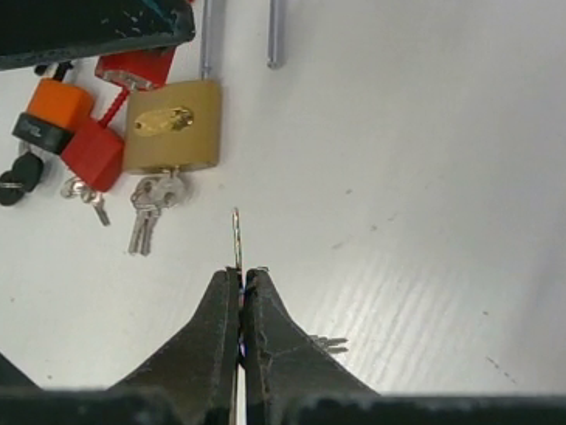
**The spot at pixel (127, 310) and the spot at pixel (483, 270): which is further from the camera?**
spot at pixel (127, 310)

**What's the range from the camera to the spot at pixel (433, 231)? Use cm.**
25.3

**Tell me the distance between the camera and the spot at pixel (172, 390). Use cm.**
7.7

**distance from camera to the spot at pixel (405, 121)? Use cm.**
26.7

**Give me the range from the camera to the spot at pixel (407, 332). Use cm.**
25.1

